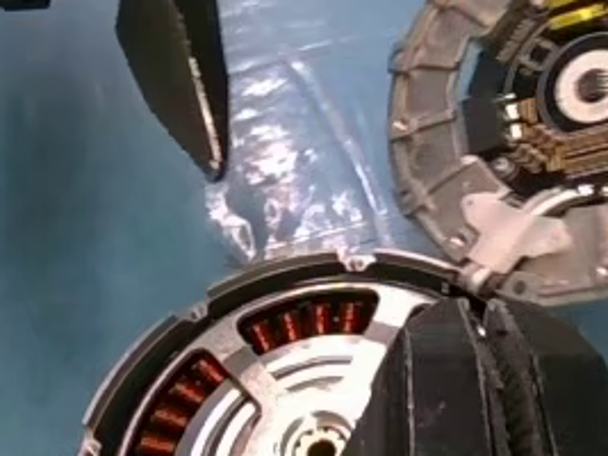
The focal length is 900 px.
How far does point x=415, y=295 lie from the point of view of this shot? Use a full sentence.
Point x=415, y=295 has a depth from the camera of 0.178 meters.
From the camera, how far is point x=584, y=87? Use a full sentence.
The camera depth at point x=584, y=87 is 0.181 meters.
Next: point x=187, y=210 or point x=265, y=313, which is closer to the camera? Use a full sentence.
The nearer to the camera, of point x=187, y=210 and point x=265, y=313, is point x=265, y=313.
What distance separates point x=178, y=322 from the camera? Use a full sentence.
The distance between the lens and point x=178, y=322 is 0.180 meters.
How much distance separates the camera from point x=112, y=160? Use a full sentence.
Measured from the camera, point x=112, y=160 is 0.273 meters away.
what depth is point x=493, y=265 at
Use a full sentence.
The camera sees point x=493, y=265 at a depth of 0.174 meters.
